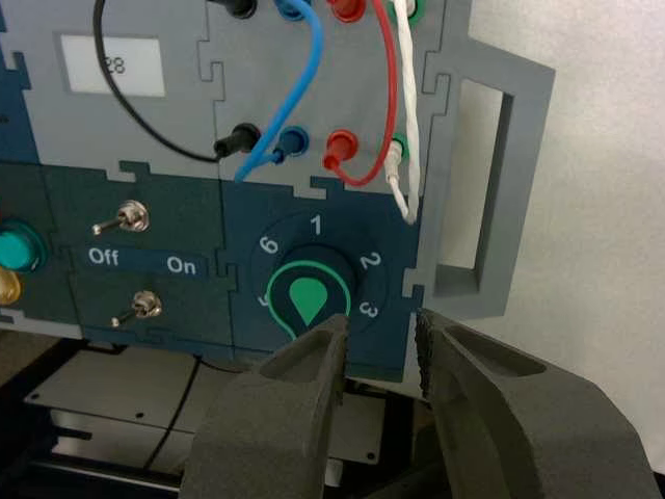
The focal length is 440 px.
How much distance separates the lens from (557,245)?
28.3cm

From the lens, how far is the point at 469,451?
0.105 meters

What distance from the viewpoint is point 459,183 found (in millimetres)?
279

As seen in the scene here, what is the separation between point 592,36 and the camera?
0.235m

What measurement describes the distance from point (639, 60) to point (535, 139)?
0.115m

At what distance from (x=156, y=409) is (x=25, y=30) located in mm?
461

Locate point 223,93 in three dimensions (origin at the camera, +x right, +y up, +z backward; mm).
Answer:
(-49, 71, -203)

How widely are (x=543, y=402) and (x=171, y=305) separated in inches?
8.71

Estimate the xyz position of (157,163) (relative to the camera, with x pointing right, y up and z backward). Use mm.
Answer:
(-86, 43, -223)

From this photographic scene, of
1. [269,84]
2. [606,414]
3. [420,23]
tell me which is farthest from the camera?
[269,84]

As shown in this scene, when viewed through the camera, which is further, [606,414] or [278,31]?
[278,31]

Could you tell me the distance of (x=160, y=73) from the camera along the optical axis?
20.5cm

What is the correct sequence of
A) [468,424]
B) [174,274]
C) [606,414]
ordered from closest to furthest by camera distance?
[606,414] < [468,424] < [174,274]

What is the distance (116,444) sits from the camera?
495mm

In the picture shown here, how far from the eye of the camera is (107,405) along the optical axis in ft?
1.828

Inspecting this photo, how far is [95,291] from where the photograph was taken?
0.864ft

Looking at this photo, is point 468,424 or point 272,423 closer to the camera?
point 272,423

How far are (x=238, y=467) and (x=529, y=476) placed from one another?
0.047m

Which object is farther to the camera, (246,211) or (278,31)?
(246,211)

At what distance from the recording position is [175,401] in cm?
56.6

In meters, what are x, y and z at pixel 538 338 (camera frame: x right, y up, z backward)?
(0.150, -0.064, -0.312)

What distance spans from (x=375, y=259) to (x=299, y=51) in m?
0.101

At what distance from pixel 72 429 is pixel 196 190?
1.360 ft
